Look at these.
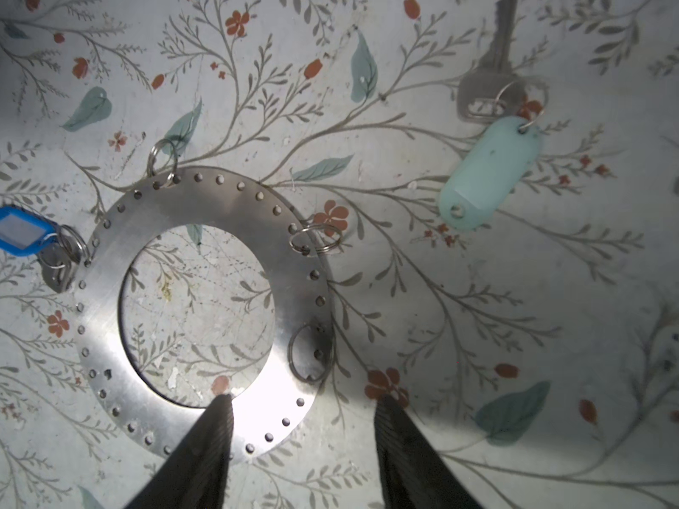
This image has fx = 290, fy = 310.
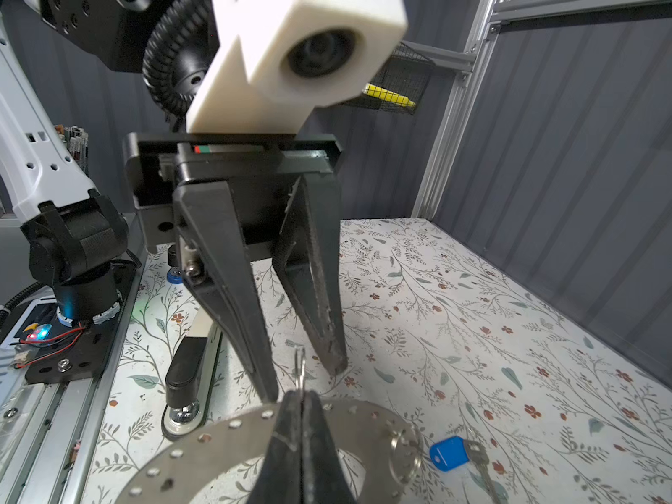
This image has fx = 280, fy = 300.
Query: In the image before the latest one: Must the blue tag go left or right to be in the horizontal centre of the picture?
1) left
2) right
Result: 2
